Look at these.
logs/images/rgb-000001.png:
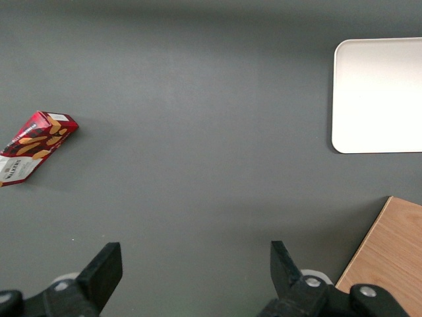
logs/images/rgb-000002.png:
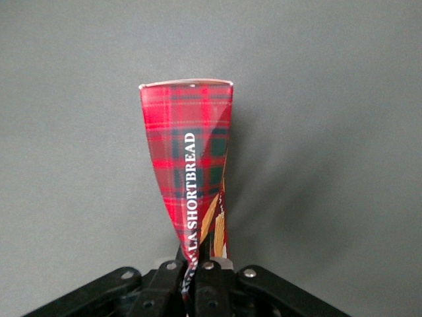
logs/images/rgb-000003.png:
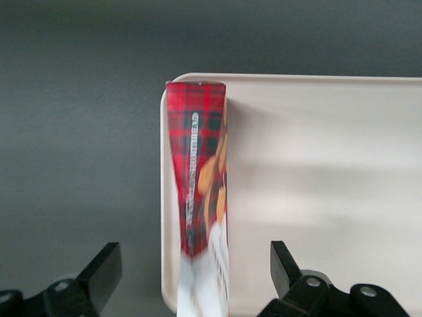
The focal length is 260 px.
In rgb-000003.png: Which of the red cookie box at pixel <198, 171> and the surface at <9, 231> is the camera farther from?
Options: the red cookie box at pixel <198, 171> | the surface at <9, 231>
the surface at <9, 231>
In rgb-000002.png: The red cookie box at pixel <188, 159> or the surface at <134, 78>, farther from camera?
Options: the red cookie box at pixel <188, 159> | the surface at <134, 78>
the surface at <134, 78>
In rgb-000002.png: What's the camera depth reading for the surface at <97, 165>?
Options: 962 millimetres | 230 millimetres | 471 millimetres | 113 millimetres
230 millimetres
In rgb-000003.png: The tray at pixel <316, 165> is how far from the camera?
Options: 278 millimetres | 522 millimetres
278 millimetres
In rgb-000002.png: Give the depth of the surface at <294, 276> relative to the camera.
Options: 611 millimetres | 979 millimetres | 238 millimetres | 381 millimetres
238 millimetres
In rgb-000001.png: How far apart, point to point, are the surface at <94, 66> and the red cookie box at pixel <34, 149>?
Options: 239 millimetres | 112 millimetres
239 millimetres
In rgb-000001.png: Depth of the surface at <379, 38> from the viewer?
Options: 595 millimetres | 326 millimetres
595 millimetres
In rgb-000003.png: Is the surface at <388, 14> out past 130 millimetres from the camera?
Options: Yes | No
Yes
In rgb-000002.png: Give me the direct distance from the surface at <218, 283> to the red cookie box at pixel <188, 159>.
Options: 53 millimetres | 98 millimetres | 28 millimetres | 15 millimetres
53 millimetres
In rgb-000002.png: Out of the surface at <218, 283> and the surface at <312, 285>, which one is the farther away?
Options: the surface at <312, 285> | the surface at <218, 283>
the surface at <312, 285>
